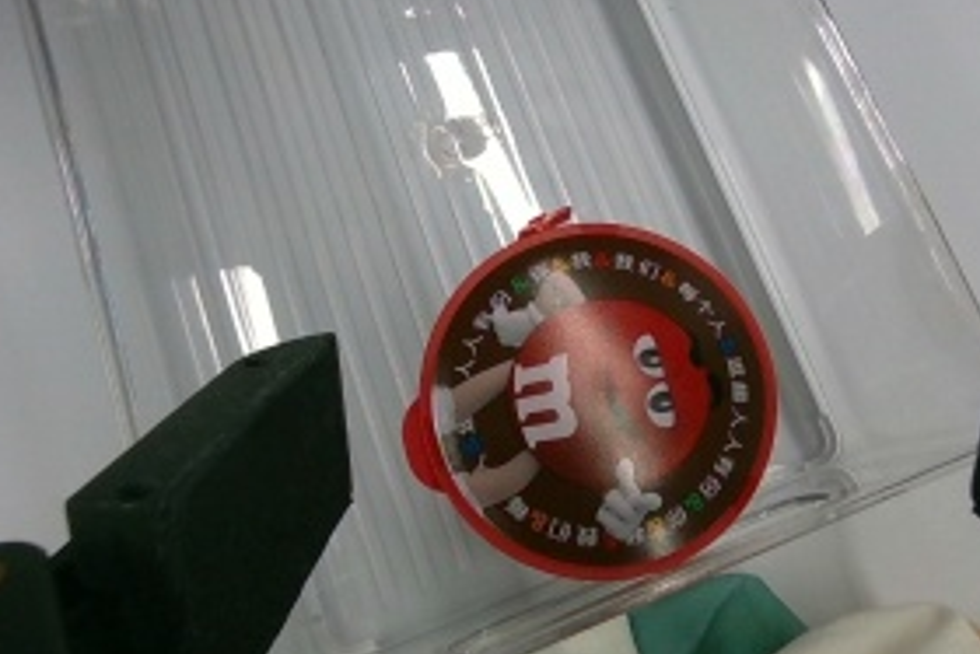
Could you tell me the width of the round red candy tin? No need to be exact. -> Looks like 6 centimetres.
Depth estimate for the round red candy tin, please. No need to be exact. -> I'd estimate 13 centimetres.
